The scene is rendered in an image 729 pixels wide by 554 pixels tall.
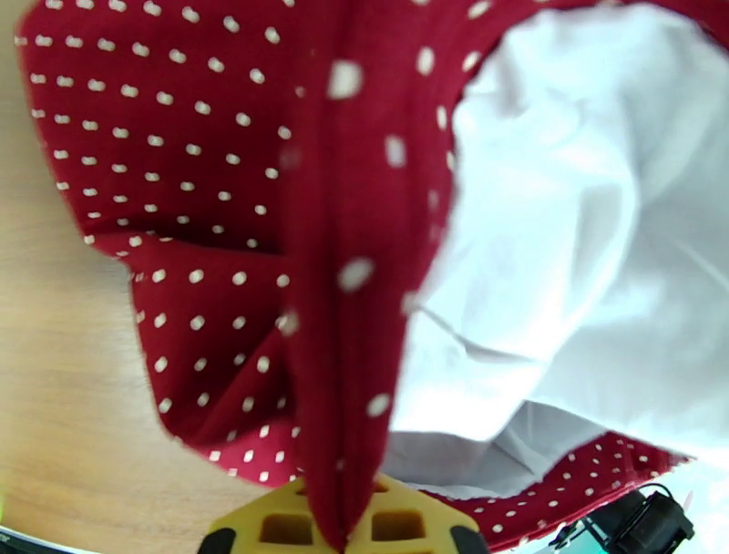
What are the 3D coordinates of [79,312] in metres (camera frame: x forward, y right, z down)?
(0.126, -0.109, 0.010)

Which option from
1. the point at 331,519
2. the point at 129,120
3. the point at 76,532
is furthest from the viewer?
the point at 76,532

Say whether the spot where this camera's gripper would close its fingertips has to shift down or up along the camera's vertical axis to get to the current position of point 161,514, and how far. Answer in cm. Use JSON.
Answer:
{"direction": "down", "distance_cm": 7.9}

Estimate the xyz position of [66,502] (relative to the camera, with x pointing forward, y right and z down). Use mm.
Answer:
(148, -167, 127)

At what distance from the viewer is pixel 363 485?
2.85 inches

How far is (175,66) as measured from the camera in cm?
9.7

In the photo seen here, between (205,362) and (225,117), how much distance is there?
0.261 feet

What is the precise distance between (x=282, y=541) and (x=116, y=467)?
13.5 cm

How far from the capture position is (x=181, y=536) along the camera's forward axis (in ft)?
0.576

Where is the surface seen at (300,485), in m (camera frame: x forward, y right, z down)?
(0.077, -0.011, 0.044)

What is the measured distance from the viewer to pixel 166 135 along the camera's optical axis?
0.106 m

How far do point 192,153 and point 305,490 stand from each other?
10.2cm

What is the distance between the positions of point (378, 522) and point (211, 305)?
80 millimetres

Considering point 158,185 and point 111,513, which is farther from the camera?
point 111,513

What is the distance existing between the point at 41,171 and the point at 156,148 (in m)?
0.057

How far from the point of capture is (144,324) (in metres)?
0.114

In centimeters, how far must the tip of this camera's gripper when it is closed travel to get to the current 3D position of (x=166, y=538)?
17.5

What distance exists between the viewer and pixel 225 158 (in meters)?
0.113

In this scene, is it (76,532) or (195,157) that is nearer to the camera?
(195,157)

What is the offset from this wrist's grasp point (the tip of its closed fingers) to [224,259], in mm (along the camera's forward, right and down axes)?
(23, -40, -57)

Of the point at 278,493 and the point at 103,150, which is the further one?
the point at 103,150

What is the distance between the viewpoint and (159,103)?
10.1 cm

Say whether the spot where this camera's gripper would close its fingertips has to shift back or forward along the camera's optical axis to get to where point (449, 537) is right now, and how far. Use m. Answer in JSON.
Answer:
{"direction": "back", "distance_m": 0.034}

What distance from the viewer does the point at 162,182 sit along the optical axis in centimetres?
11.1

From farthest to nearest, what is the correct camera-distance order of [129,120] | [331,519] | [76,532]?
[76,532], [129,120], [331,519]

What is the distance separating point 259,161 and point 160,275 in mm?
48

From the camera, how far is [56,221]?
0.372 ft
